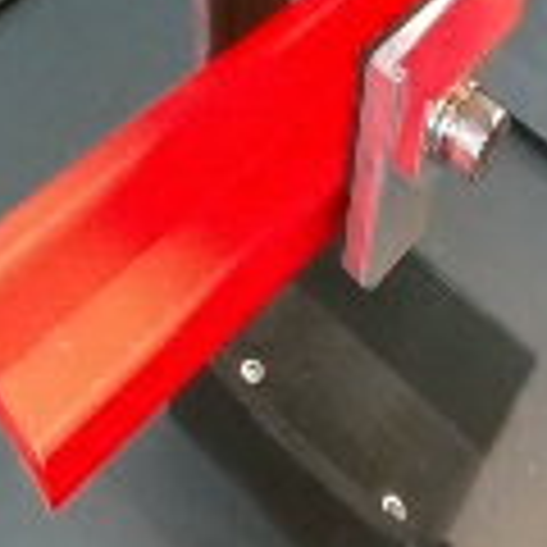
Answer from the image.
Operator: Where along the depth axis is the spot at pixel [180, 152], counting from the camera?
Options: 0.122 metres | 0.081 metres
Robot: 0.122 metres
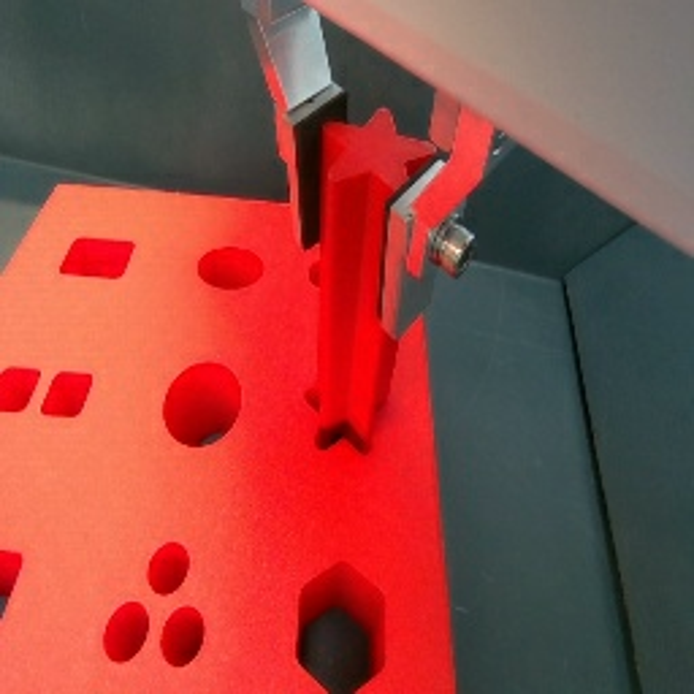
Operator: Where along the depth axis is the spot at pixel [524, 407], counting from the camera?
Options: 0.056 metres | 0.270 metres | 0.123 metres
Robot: 0.270 metres
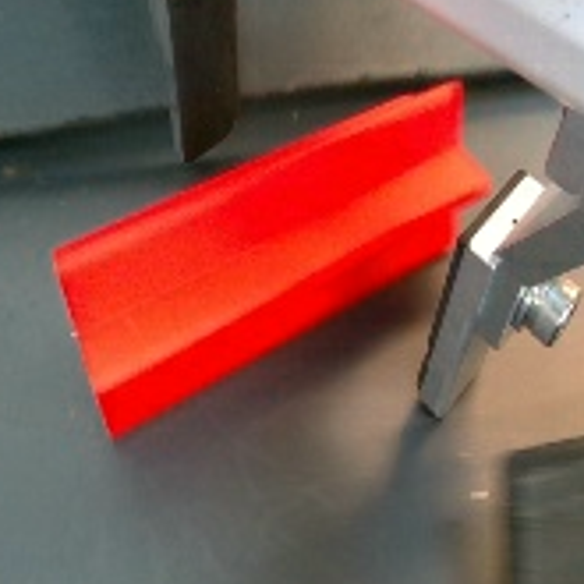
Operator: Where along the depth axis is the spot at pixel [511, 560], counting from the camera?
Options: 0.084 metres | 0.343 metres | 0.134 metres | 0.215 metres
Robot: 0.084 metres
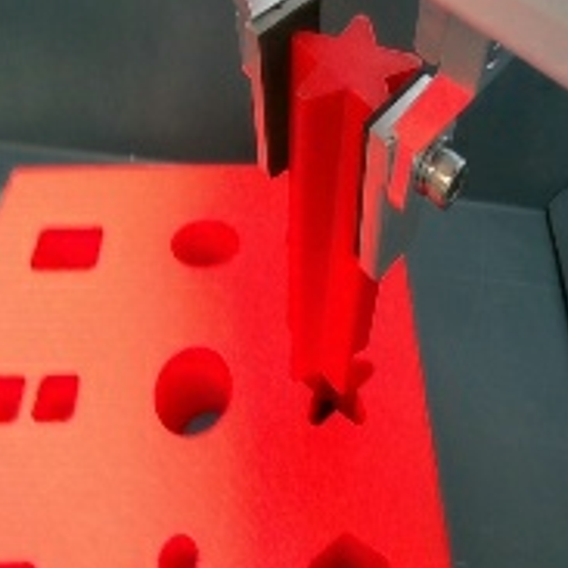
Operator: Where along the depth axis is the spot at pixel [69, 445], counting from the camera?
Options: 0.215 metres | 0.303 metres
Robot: 0.215 metres
